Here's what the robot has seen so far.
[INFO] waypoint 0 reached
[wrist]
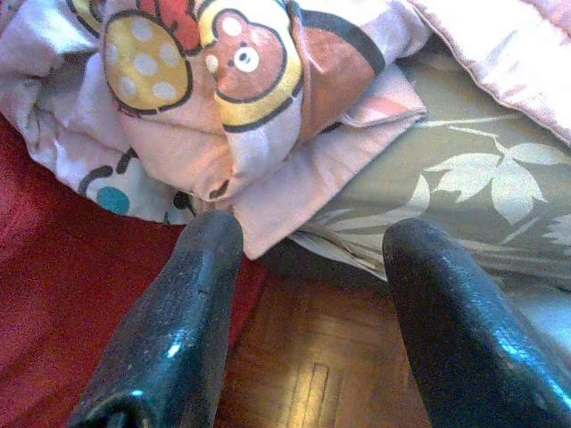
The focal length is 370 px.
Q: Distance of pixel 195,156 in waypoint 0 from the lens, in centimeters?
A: About 24.3 centimetres
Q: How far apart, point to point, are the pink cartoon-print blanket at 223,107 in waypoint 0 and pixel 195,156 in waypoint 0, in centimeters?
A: About 5.6 centimetres
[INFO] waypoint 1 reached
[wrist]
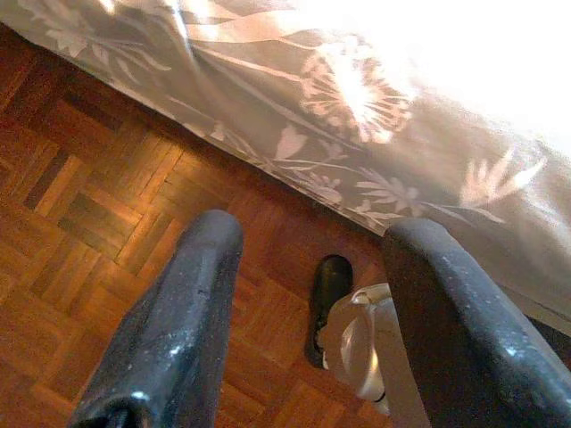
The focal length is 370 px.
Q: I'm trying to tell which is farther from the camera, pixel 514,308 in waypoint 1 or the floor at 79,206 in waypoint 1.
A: The floor at 79,206 in waypoint 1
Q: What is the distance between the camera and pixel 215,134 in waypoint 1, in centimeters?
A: About 42.5 centimetres
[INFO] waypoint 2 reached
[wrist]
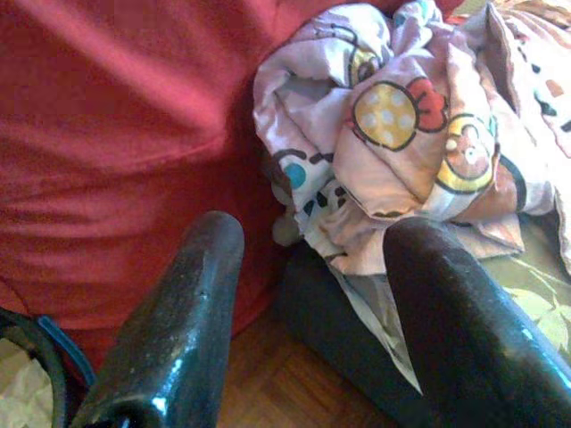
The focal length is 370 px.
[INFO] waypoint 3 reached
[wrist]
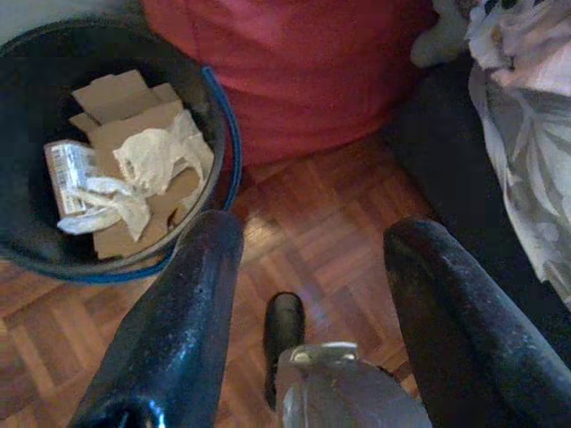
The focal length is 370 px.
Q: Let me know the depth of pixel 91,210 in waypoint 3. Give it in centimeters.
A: About 48.8 centimetres
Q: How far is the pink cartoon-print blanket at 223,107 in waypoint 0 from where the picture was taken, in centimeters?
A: About 19.9 centimetres
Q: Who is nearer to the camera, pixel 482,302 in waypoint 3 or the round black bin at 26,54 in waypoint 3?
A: Pixel 482,302 in waypoint 3
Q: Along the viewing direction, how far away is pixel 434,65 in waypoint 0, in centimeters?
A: About 24.2 centimetres
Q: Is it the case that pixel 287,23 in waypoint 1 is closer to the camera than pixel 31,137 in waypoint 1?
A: Yep
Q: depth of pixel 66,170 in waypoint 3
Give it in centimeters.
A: About 49.4 centimetres
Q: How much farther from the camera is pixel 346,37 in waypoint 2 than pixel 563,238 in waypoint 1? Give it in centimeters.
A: 10.9 centimetres
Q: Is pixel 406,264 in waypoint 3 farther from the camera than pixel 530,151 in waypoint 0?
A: Nope
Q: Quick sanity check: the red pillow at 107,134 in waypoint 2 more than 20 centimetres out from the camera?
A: Yep
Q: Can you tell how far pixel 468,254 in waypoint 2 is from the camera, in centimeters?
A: About 7.8 centimetres
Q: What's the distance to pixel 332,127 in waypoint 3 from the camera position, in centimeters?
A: About 62.3 centimetres
